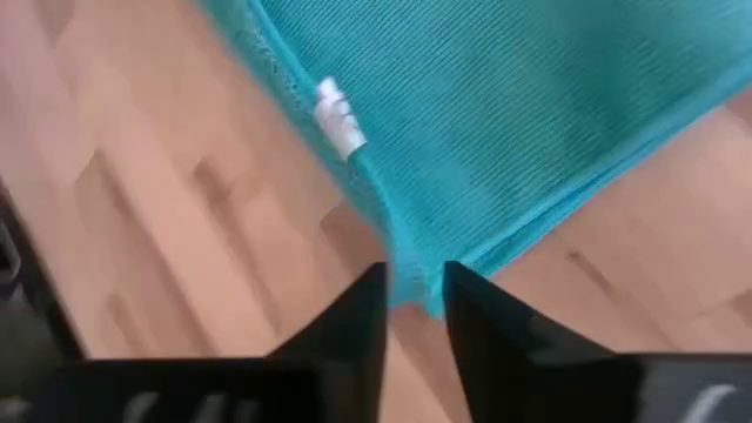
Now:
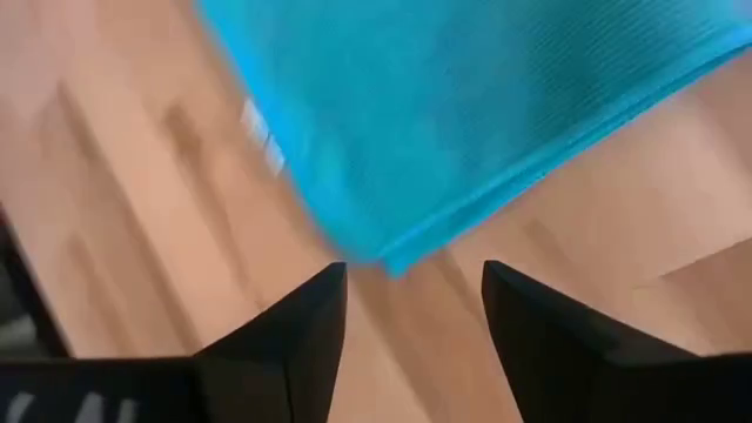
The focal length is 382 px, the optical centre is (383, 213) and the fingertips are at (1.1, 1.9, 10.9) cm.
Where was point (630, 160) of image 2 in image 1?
[667, 185]
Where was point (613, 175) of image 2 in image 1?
[652, 201]
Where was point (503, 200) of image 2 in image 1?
[539, 233]
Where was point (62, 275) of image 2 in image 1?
[103, 330]
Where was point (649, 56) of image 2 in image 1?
[676, 82]
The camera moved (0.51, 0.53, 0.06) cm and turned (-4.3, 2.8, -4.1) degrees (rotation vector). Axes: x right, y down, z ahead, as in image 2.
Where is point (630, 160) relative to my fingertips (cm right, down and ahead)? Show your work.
Match in image 1: (667, 185)
Lens distortion: small
Without the rotation = (667, 185) rotated by (4.3, -2.8, 4.1) degrees = (643, 177)
Parallax in y = 177 − 160 = 17 px
Pixels from centre = 177 − 213 = -36 px
Depth = (focal length × move down − pixels from centre × move ahead) ÷ parallax = (382 × 0.53 − (-36) × 0.06) ÷ 17 = (202.46 − (-2.16)) ÷ 17 = 204.62 ÷ 17 = 12.0 cm
Right of the camera = (x − centre x) × depth ÷ focal length = (630 − 383) × 12.0 ÷ 382 = 7.8 cm
Down from the camera = (y − centre y) × depth ÷ focal length = (160 − 213) × 12.0 ÷ 382 = -1.7 cm
Offset = (right, down, depth) − fingertips = (7.8, -1.7, 12.0) − (1.1, 1.9, 10.9) = (6.7, -3.6, 1.1) cm
Would closing now pinch that exact spot? no
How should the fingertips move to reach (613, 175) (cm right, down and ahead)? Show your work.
Match in image 1: (652, 201)
Lens distortion: small
Without the rotation = (652, 201) rotated by (4.3, -2.8, 4.1) degrees = (627, 191)
Parallax in y = 191 − 175 = 16 px
Pixels from centre = 191 − 213 = -22 px
Depth = (focal length × move down − pixels from centre × move ahead) ÷ parallax = (382 × 0.53 − (-22) × 0.06) ÷ 16 = (202.46 − (-1.32)) ÷ 16 = 203.78 ÷ 16 = 12.7 cm
Right of the camera = (x − centre x) × depth ÷ focal length = (613 − 383) × 12.7 ÷ 382 = 7.6 cm
Down from the camera = (y − centre y) × depth ÷ focal length = (175 − 213) × 12.7 ÷ 382 = -1.3 cm
Offset = (right, down, depth) − fingertips = (7.6, -1.3, 12.7) − (1.1, 1.9, 10.9) = (6.5, -3.2, 1.8) cm
Would closing now pinch that exact spot? no
